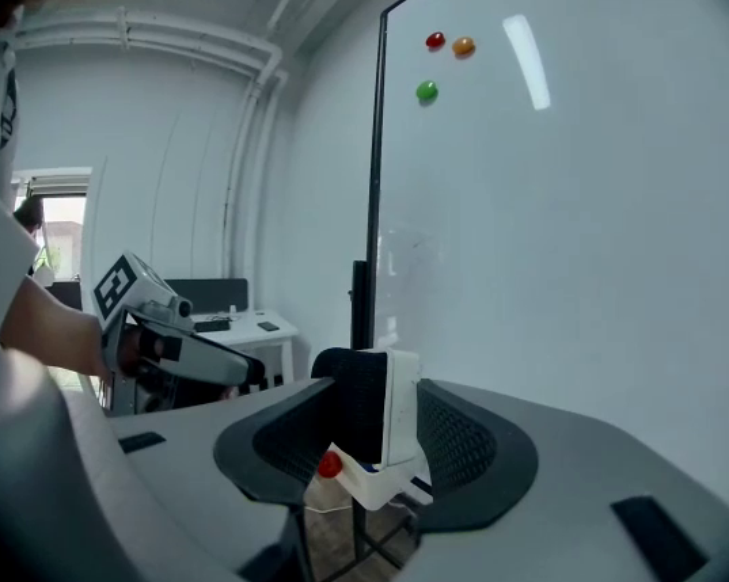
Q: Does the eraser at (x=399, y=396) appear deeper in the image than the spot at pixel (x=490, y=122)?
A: Nope.
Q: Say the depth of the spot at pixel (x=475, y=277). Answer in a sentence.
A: The camera is separated from the spot at pixel (x=475, y=277) by 17.5 cm.
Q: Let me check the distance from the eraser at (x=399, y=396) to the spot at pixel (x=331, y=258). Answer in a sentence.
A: In the real scene, the eraser at (x=399, y=396) and the spot at pixel (x=331, y=258) are separated by 96.2 cm, point to point.
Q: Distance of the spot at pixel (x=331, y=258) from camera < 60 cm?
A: Nope.
